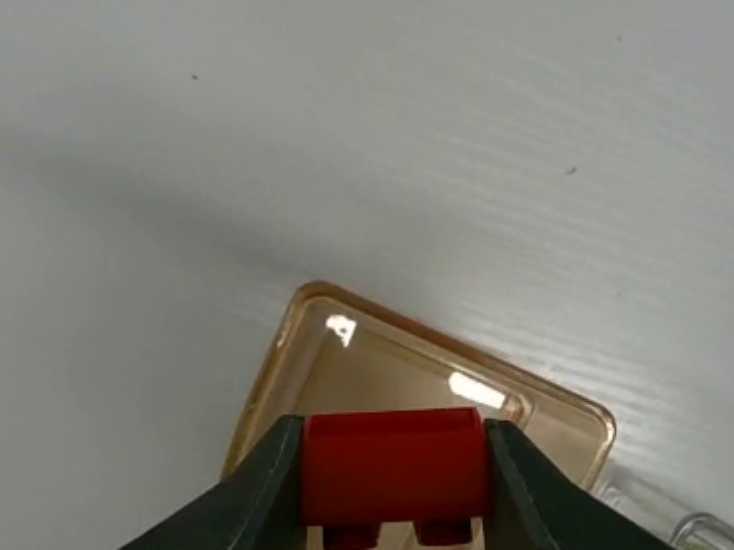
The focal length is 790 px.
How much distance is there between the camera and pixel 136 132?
0.802ft

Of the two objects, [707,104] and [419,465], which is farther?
[707,104]

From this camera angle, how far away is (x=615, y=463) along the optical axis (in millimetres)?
238

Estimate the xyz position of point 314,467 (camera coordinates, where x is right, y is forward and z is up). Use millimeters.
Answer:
(-9, 129, -32)

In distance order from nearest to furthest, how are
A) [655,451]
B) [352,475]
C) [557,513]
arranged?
[557,513]
[352,475]
[655,451]

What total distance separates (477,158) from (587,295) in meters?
0.05

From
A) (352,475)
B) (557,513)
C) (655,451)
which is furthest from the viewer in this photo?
(655,451)

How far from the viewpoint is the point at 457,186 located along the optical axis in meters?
0.24

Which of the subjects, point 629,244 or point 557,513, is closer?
point 557,513

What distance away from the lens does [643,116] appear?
0.797 feet

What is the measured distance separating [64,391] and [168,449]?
36 millimetres

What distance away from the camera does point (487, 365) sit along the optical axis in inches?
9.40

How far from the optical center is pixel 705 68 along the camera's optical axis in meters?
0.24

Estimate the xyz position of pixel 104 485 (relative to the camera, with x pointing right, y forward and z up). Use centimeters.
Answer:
(-8.0, 23.9, -6.4)

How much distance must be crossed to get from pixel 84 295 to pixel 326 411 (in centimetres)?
8.1

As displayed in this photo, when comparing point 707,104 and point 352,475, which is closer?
point 352,475

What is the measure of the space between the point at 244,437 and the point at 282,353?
1.10 inches

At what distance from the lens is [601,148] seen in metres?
0.24

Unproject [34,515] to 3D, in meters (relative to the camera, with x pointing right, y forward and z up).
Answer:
(-0.101, 0.239, -0.073)

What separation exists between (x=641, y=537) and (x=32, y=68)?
8.92 inches

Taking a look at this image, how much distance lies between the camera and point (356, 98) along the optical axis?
0.801 ft

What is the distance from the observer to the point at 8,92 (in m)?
0.24

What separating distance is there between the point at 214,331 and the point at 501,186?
9.8cm
